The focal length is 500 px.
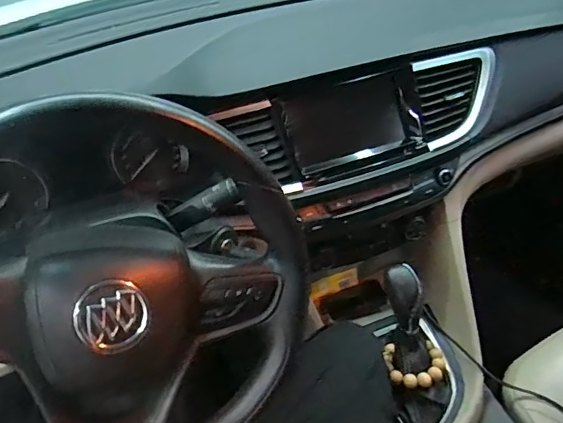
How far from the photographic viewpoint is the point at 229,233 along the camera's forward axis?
24.56 inches

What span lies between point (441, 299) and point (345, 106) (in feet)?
1.117

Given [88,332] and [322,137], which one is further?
[322,137]

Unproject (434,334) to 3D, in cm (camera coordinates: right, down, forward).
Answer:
(23.0, 18.5, 74.8)

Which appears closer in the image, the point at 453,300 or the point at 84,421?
the point at 84,421

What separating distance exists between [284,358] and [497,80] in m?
0.545

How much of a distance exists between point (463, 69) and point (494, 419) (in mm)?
504

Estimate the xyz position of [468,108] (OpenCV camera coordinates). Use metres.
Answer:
(0.280, -0.155, 0.747)

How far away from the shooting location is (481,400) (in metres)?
0.689

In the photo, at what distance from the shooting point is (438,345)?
74.1cm

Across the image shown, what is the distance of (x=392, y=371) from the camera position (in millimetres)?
695

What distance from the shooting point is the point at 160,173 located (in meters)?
0.714

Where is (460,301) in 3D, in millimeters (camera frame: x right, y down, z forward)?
(270, 136, 749)

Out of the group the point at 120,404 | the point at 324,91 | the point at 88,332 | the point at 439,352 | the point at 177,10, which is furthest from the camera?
the point at 177,10

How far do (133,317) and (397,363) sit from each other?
0.435 metres

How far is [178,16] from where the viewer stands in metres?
1.004

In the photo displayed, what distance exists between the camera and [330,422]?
574 mm

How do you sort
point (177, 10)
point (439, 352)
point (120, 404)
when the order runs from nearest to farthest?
point (120, 404)
point (439, 352)
point (177, 10)

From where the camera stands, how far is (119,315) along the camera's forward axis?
425mm

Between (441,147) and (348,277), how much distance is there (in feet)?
0.918

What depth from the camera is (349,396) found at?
58.8 centimetres

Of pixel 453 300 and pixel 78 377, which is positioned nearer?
pixel 78 377

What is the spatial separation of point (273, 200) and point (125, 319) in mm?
168
